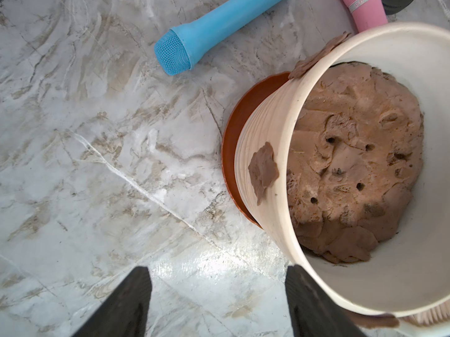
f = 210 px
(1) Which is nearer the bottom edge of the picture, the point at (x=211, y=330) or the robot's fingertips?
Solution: the point at (x=211, y=330)
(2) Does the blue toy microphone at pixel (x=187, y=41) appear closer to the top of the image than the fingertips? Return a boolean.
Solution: true
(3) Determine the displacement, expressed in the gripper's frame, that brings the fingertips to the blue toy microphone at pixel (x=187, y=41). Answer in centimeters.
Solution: left by 3.8 cm, then up by 9.3 cm, then forward by 21.9 cm
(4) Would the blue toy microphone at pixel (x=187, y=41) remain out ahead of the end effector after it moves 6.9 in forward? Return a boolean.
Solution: true
